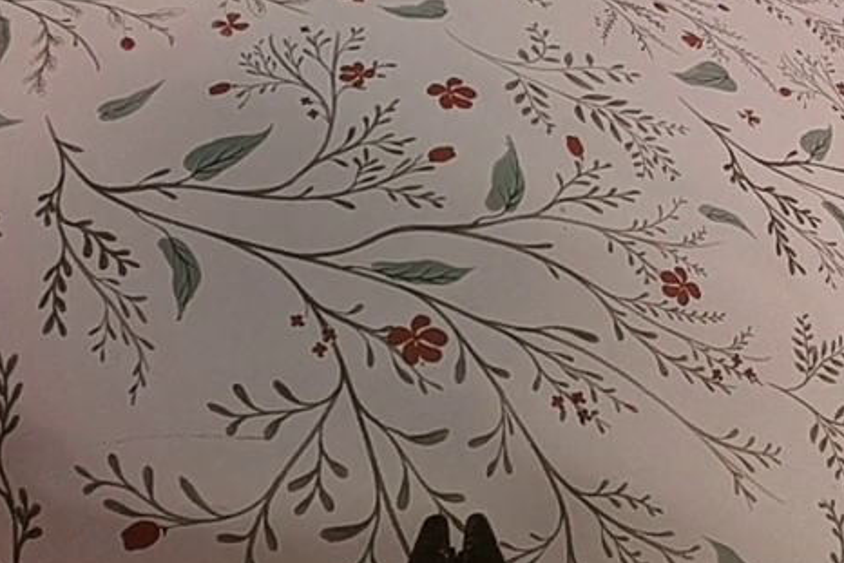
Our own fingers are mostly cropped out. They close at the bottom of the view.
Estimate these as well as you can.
[request] How far must I translate sideways so my jaws align with the floral table cover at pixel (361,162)?
[A] 2.8 cm left [B] 2.8 cm right
[reply] A
[request] From the wrist camera's point of view, how high or low is the floral table cover relative to the gripper's aim?
[A] 2.1 cm down [B] 2.1 cm up
[reply] B
[request] What's the camera depth reading for the floral table cover?
[A] 19.9 cm [B] 34.7 cm
[reply] A
